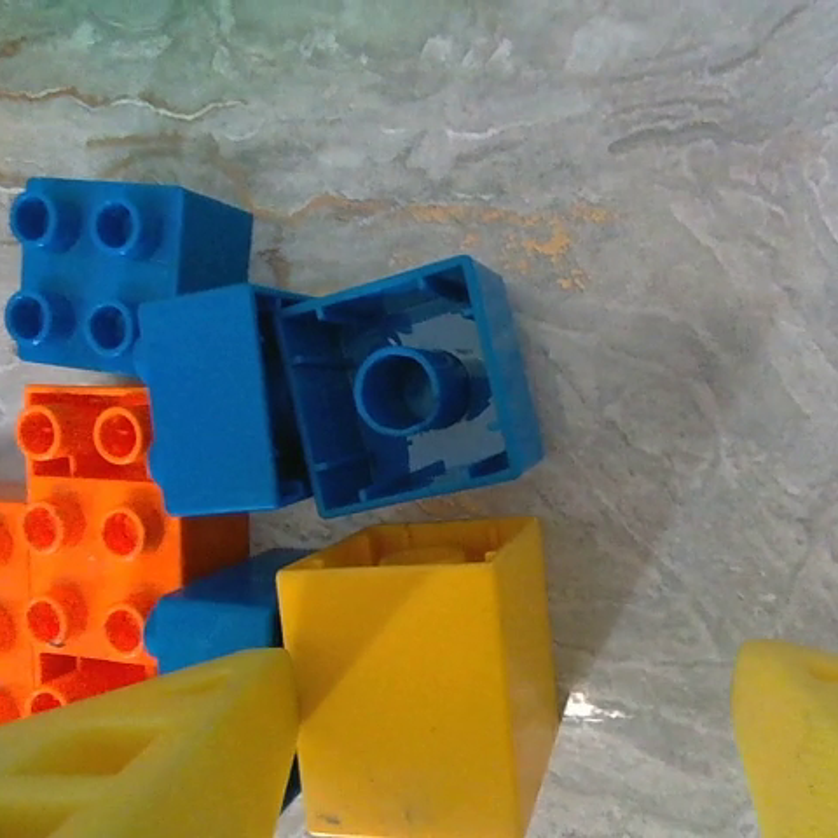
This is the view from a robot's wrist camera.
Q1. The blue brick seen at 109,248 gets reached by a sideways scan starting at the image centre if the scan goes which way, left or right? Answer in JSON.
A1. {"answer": "left"}

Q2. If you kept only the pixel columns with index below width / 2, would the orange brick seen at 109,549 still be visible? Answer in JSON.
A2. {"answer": "yes"}

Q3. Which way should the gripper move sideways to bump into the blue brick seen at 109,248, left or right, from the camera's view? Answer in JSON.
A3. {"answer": "left"}

